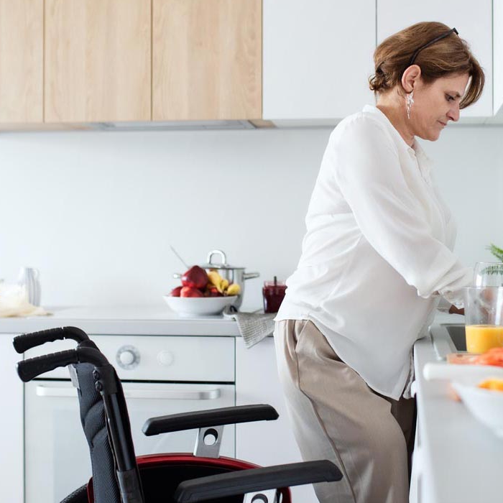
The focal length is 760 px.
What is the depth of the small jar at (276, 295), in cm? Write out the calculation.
Edges: (276, 277), (264, 312)
Actual span ≈ 11.9 cm
Span in the image = √((276 − 264)² + (312 − 277)²) = 37 px
Depth = focal length × actual span ÷ span in the image = 760 × 11.9 ÷ 37 = 244.4 cm
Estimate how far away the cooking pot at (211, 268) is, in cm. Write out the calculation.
Edges: (176, 273), (237, 311)
Actual span ≈ 23.3 cm
Span in the image = √((237 − 176)² + (311 − 273)²) = 72 px
Depth = focal length × actual span ÷ span in the image = 760 × 23.3 ÷ 72 = 245.9 cm
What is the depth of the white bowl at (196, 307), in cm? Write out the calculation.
Edges: (163, 298), (237, 299)
Actual span ≈ 22.9 cm
Span in the image = √((237 − 163)² + (299 − 298)²) = 74 px
Depth = focal length × actual span ÷ span in the image = 760 × 22.9 ÷ 74 = 235.2 cm
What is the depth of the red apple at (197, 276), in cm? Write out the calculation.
Edges: (181, 278), (209, 278)
Actual span ≈ 8.7 cm
Span in the image = 209 − 181 = 28 px
Depth = focal length × actual span ÷ span in the image = 760 × 8.7 ÷ 28 = 236.1 cm
